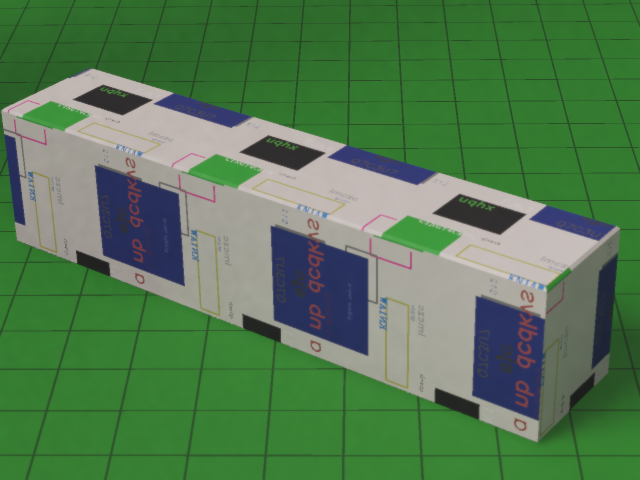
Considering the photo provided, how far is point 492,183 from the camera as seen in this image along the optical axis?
0.545 meters

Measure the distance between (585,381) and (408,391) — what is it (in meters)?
0.047

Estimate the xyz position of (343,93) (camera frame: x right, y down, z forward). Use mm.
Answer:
(9, -55, 612)

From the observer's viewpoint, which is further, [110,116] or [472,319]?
[110,116]

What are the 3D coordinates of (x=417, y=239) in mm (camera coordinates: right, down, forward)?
(25, 0, 417)

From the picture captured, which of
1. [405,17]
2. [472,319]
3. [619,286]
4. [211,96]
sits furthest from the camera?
[405,17]

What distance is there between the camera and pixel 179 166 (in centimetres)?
45.6

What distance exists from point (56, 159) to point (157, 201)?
0.131ft

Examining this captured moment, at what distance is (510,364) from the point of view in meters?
0.411

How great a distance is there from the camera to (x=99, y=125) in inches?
18.90

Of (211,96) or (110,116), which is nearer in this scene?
(110,116)

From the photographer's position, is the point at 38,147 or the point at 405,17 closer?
the point at 38,147

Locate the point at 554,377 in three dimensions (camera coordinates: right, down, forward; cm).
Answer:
(6.0, 3.5, 41.4)

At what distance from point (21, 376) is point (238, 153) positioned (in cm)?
8.7

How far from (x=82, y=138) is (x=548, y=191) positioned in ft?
0.525

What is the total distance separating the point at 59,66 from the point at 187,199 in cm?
20.0

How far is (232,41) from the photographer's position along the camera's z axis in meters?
0.659

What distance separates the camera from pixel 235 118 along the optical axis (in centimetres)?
48.3

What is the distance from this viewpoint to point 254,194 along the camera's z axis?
1.449ft

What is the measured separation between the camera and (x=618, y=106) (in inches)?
23.54

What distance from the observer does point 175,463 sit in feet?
1.353

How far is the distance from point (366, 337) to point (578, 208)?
0.121m

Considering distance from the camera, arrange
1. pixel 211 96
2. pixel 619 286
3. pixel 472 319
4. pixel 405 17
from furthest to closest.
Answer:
pixel 405 17, pixel 211 96, pixel 619 286, pixel 472 319
